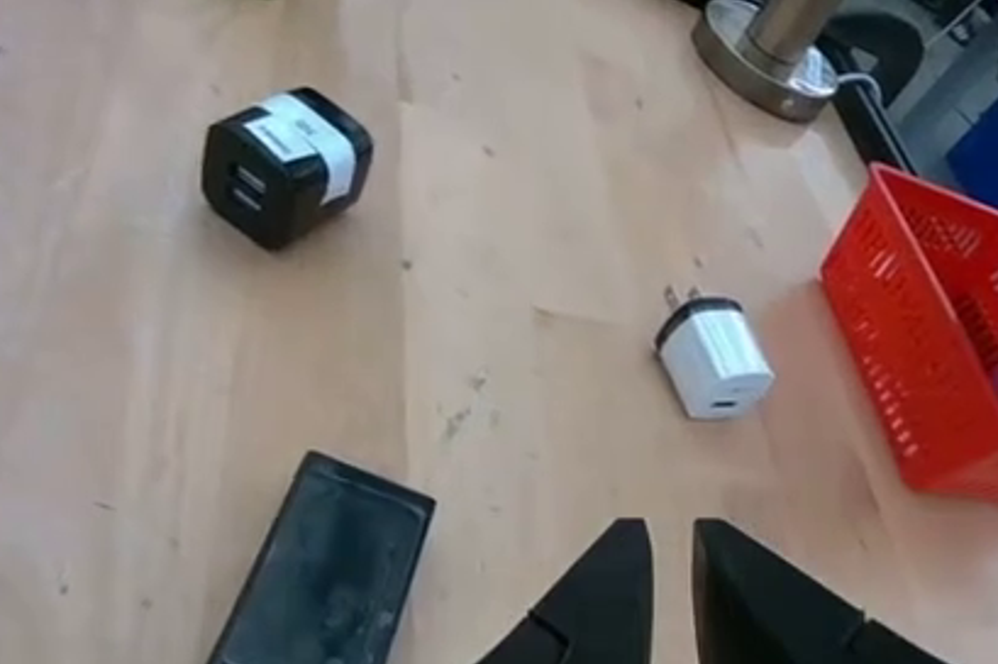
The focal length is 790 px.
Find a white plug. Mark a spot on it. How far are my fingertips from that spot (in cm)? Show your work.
Where the fingertips would meet: pixel (668, 548), depth ≈ 10.9 cm
White plug: pixel (703, 345), depth ≈ 27.5 cm
Ahead = object depth − fingertip depth = 27.5 − 10.9 = 16.6 cm
Right of the fingertips ≈ 2.8 cm
Down from the fingertips ≈ -4.2 cm
Total distance = √(ahead² + right² + down²) = √(16.6² + 2.8² + (-4.2)²) = 17.4 cm
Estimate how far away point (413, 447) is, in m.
0.226
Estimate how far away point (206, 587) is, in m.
0.179
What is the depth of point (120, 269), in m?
0.215
